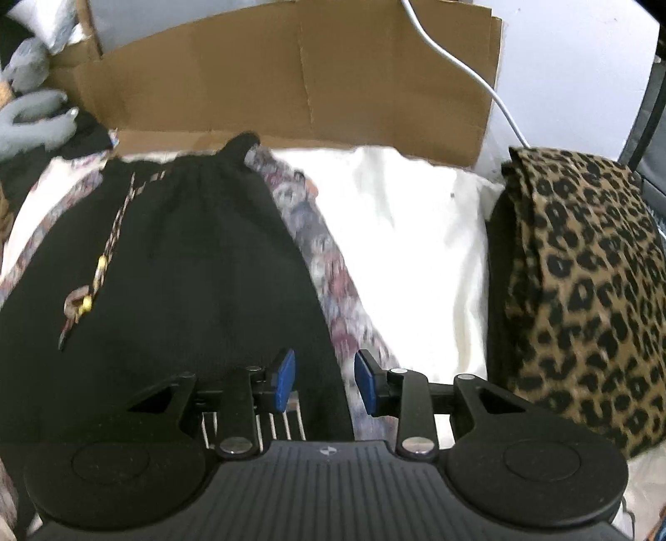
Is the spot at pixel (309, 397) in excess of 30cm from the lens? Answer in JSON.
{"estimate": false}
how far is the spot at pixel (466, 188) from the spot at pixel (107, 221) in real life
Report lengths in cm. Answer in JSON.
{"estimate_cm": 43.9}
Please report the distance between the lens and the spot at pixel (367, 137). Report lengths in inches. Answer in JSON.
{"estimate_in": 15.3}
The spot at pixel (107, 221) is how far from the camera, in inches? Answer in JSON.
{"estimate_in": 12.4}
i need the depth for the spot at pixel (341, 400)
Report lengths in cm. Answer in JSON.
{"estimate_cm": 19.4}
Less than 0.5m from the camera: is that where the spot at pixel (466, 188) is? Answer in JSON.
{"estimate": true}
